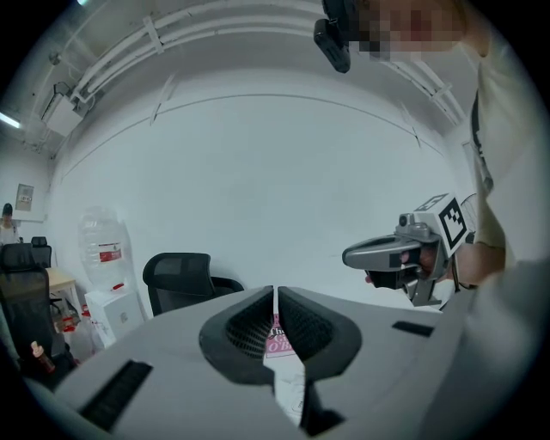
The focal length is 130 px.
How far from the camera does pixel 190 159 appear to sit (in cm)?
65.0

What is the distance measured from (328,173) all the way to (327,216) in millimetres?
260

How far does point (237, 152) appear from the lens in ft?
2.207

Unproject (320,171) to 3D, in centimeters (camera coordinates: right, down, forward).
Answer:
(25.6, -28.5, 70.3)

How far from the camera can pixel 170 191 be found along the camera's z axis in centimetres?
63.2

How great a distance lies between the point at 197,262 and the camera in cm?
46.9

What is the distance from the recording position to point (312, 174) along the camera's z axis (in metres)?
0.698

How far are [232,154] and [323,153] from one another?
1.766ft

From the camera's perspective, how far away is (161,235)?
0.615 meters

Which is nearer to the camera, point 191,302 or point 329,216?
point 191,302

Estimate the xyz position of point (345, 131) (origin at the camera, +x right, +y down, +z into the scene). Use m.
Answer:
(0.490, -0.629, 0.739)

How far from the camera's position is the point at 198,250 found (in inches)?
24.74

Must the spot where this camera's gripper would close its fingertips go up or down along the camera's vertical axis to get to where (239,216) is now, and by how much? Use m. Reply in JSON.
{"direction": "up", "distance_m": 0.072}

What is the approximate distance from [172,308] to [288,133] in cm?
116.2

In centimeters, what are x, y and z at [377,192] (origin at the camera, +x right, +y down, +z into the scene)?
(68.4, -19.2, 73.2)

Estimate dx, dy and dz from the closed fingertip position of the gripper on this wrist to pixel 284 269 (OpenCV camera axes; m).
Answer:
(0.039, 0.204, 0.547)

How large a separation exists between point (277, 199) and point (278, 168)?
181mm

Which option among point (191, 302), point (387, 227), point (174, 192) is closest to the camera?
point (191, 302)

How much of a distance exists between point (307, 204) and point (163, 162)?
93.0 centimetres

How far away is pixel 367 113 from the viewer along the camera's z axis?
77.8 cm

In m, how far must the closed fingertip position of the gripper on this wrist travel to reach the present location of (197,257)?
0.526

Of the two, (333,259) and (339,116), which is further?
(339,116)

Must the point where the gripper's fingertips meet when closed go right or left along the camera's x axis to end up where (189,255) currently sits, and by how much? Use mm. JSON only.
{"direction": "left", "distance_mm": 393}

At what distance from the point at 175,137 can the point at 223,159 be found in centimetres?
42.0

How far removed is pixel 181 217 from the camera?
631 mm

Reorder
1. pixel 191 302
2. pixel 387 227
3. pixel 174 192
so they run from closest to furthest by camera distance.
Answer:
pixel 191 302, pixel 174 192, pixel 387 227
